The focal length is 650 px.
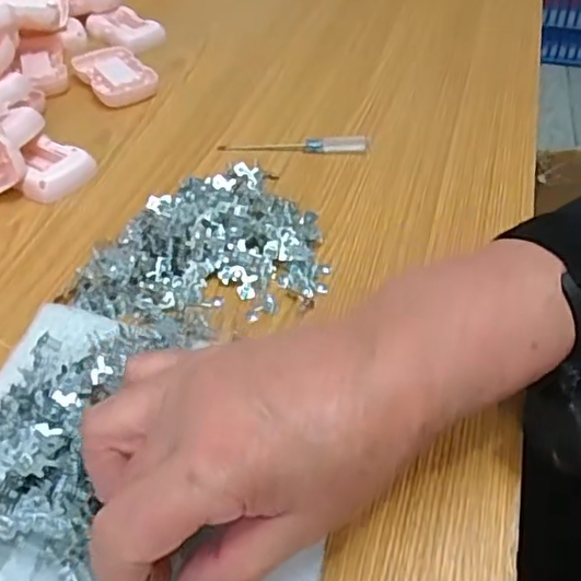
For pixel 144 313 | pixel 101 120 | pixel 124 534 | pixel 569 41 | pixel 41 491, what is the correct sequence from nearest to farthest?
1. pixel 124 534
2. pixel 41 491
3. pixel 144 313
4. pixel 101 120
5. pixel 569 41

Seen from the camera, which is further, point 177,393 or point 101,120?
point 101,120

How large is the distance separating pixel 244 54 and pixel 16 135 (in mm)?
270

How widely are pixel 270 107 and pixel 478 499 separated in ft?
1.24

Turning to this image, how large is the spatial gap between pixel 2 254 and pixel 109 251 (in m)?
0.08

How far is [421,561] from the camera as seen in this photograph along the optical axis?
29.7 cm

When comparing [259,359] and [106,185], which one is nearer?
[259,359]

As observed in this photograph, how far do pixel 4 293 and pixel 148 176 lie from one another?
0.14 m

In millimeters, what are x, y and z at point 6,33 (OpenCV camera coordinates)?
(-248, -224, 546)

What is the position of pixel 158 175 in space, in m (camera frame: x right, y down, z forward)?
(-0.103, -0.091, 0.502)

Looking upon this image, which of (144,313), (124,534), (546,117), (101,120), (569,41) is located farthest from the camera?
(569,41)

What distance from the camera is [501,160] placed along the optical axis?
0.50 meters

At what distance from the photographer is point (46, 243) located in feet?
1.46

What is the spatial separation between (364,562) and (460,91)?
44.5 cm

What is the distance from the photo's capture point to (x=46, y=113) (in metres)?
0.57

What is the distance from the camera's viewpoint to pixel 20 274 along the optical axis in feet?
1.40

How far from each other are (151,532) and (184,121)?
403 mm

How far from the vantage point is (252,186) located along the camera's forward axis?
0.46 metres

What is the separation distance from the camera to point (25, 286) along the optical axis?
418mm

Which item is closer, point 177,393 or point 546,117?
point 177,393

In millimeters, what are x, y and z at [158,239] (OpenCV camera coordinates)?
(-85, -35, 421)

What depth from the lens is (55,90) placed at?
574 millimetres

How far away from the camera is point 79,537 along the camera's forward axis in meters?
0.28
